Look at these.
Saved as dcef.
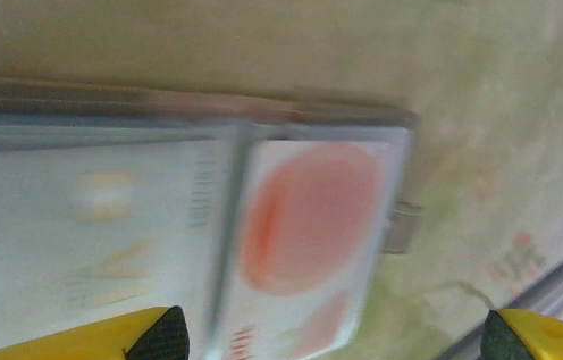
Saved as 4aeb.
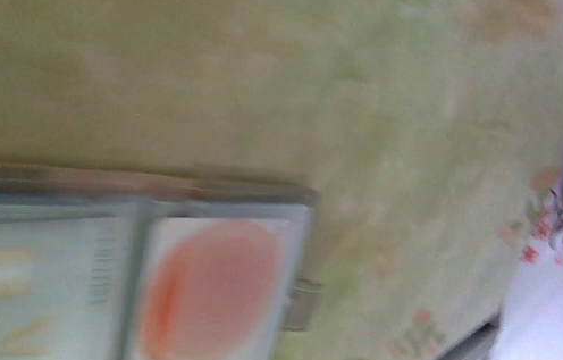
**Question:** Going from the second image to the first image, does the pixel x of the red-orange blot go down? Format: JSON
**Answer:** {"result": "no"}

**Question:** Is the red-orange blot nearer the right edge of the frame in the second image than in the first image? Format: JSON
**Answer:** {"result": "no"}

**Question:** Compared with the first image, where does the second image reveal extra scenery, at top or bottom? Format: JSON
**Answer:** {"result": "top"}

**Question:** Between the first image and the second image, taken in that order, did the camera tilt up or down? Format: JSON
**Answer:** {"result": "up"}

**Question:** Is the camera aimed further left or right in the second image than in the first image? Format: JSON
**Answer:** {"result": "right"}

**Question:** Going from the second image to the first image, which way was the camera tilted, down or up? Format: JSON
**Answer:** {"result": "down"}

